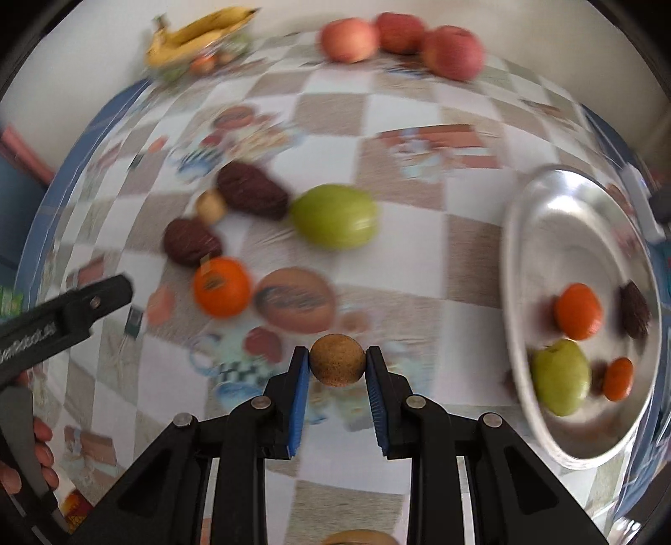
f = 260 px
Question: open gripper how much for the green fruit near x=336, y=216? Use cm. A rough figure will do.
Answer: 5 cm

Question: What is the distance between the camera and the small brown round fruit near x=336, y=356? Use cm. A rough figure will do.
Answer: 11 cm

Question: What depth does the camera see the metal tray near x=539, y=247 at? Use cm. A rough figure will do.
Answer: 15 cm

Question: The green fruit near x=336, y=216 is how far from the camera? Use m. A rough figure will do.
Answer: 0.13 m

